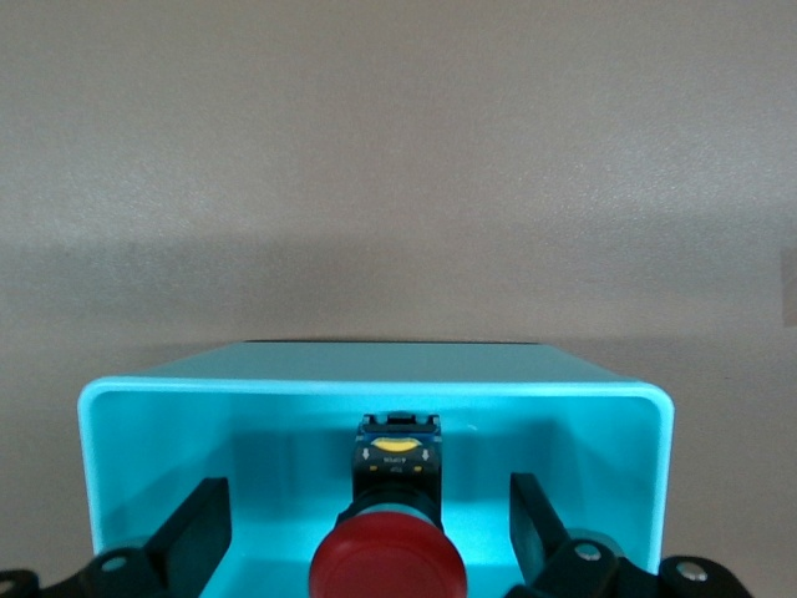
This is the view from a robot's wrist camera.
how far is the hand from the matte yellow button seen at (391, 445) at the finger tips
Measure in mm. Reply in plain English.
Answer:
The separation between the fingertips and the matte yellow button seen at (391, 445) measures 27mm.
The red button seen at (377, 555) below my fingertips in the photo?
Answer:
Yes.
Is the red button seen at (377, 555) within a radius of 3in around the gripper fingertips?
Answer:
yes
